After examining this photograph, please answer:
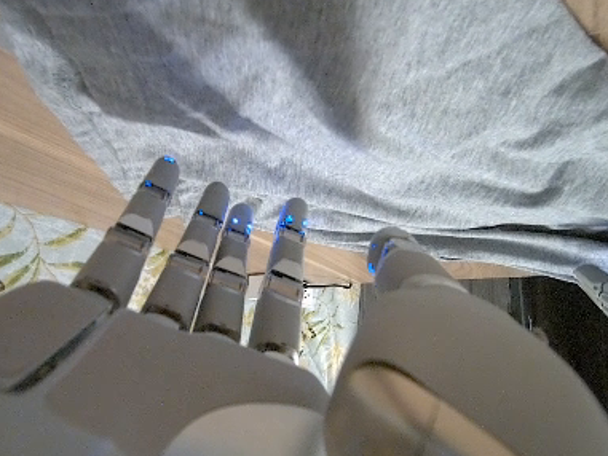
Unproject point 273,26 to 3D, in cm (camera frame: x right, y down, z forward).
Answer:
(-1.3, -7.2, 14.1)

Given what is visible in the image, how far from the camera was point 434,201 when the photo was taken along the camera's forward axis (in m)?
0.276

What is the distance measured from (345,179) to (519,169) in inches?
3.87

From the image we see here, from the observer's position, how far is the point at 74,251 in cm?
40.3

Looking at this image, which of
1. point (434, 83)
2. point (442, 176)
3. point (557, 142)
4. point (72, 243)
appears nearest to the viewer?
point (434, 83)

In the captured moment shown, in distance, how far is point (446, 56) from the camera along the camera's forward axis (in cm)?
15.8

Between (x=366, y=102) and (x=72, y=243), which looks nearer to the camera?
(x=366, y=102)

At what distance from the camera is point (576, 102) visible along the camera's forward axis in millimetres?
189

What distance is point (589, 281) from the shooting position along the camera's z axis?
28.3 centimetres

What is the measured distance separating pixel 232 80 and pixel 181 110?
29 mm

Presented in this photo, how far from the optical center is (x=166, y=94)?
0.158m

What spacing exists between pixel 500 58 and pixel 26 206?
43.5 cm

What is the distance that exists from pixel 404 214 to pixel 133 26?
0.731 ft

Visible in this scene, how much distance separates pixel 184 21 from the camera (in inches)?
5.39

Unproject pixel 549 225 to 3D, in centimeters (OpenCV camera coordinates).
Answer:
(19.2, 0.0, 32.1)

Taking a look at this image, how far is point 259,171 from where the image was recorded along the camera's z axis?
0.227 metres

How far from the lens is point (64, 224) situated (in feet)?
1.307

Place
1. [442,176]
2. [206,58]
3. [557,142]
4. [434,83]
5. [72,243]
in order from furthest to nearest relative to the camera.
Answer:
[72,243] > [442,176] > [557,142] > [434,83] > [206,58]

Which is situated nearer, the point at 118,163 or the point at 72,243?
the point at 118,163

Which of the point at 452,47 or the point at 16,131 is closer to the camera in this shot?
the point at 452,47

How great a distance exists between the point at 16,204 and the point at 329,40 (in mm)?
387

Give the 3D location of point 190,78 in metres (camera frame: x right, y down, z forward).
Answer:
(-0.051, -0.061, 0.156)

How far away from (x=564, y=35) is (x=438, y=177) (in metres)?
0.101
